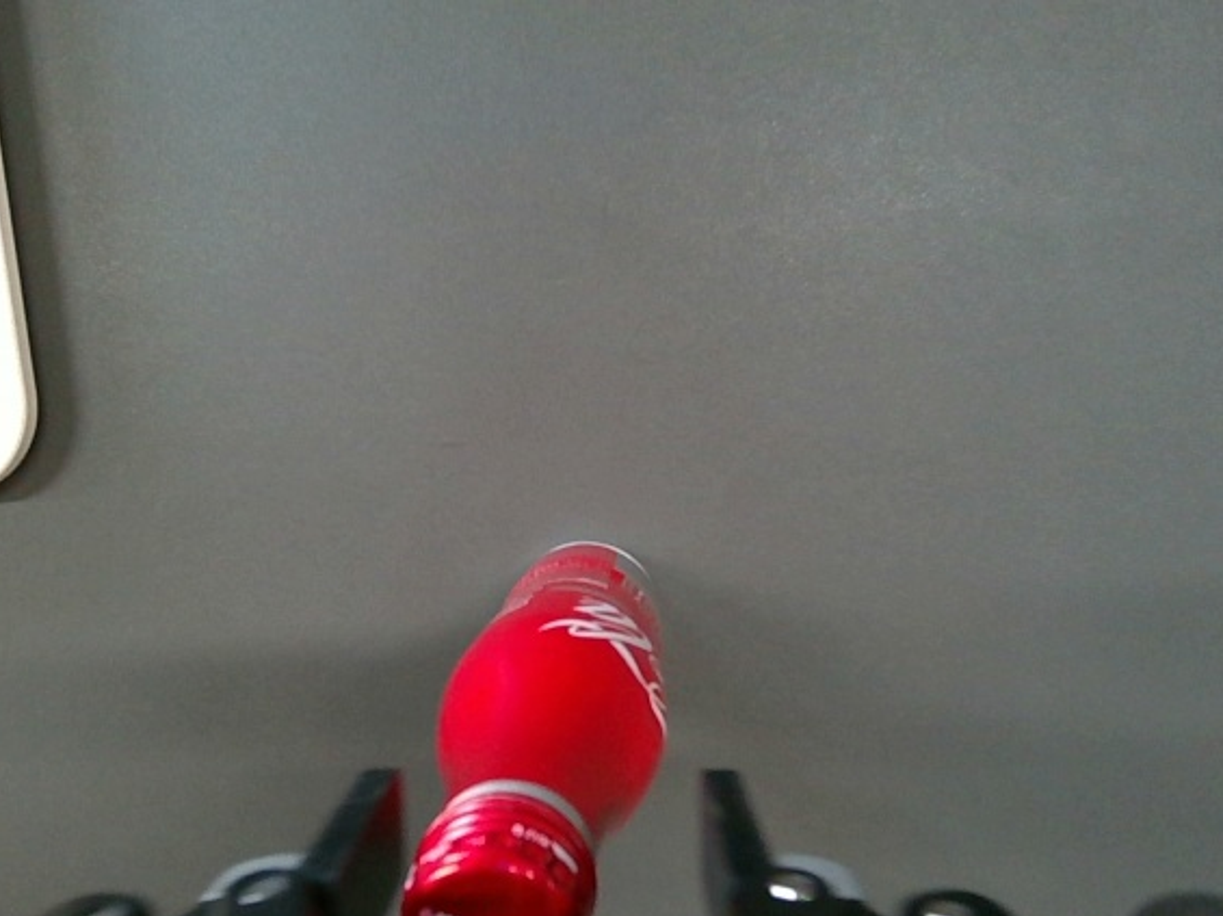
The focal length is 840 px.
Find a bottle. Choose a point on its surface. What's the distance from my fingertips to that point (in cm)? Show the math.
Where the fingertips would meet: pixel (539, 807), depth ≈ 15.5 cm
Bottle: pixel (550, 720), depth ≈ 14.6 cm
Forward = object depth - fingertip depth = 14.6 - 15.5 = -0.9 cm
Right of the fingertips ≈ 0.3 cm
Down from the fingertips ≈ -1.8 cm
Total distance = √(forward² + right² + down²) = √((-0.9)² + 0.3² + (-1.8)²) = 2.0 cm
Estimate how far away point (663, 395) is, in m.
0.288
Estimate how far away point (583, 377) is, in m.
0.288
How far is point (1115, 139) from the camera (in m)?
0.272
